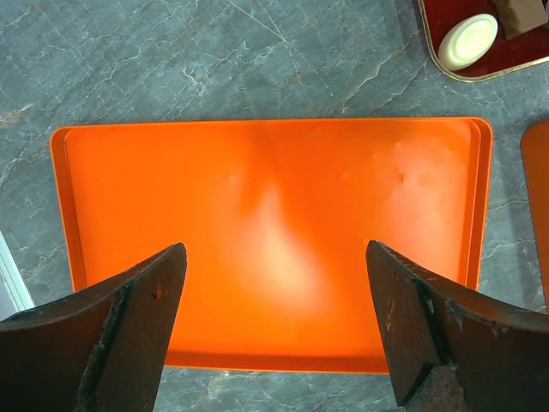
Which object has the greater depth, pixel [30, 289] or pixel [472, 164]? Pixel [30, 289].
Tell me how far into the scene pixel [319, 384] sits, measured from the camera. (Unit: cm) Approx. 29.3 cm.
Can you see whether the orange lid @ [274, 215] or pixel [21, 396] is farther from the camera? The orange lid @ [274, 215].
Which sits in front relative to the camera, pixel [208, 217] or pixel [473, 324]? Pixel [473, 324].
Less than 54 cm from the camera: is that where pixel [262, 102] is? Yes.
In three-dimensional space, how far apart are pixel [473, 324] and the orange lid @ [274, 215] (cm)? Approx. 20.2 cm.
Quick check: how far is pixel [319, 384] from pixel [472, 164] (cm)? Approx. 22.0 cm.
